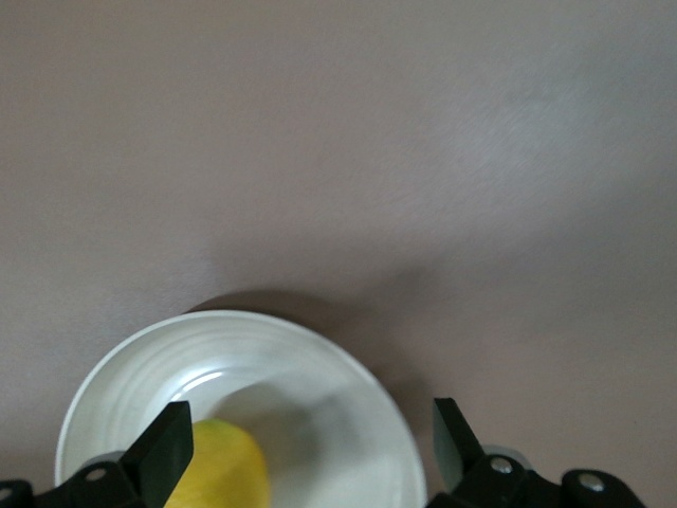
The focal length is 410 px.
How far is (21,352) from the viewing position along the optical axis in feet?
0.840

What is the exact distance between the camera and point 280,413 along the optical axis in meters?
0.234

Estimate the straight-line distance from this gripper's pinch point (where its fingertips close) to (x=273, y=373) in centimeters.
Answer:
7.3

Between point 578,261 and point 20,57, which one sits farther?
point 20,57

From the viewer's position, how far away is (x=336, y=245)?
0.229 m

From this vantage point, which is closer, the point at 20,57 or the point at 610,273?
the point at 610,273

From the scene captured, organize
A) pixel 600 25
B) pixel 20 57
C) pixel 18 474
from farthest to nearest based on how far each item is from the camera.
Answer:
pixel 18 474, pixel 20 57, pixel 600 25

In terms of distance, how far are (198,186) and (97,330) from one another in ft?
0.359

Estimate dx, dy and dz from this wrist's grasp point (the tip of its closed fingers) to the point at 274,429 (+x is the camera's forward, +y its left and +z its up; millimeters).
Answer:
(72, 28, -40)

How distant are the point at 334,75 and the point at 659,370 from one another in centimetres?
23.5

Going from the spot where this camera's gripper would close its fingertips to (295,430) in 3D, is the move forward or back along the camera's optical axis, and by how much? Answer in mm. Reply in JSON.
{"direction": "forward", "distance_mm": 70}

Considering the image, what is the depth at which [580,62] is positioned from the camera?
8.20 inches

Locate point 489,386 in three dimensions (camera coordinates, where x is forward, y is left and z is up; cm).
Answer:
(22.6, -8.2, -7.3)

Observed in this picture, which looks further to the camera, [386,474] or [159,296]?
[159,296]

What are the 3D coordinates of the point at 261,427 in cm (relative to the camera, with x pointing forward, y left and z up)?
(23.6, 4.6, -9.9)

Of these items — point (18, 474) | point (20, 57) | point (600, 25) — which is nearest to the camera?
point (600, 25)

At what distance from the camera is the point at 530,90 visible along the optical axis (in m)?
0.212

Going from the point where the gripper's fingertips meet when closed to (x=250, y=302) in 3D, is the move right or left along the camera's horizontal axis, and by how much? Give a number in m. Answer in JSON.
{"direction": "left", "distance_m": 0.042}

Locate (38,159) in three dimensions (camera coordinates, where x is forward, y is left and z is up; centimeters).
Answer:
(24.5, 18.3, 5.8)

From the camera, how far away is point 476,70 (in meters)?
0.214

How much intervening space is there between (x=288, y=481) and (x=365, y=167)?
185 mm

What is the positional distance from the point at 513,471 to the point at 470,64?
0.193 m

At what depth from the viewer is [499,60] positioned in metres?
0.212

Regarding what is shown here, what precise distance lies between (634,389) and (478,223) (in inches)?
4.81

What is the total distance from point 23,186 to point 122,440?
16.5 cm

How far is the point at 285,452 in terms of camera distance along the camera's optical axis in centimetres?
23.6

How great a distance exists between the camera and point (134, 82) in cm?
23.5
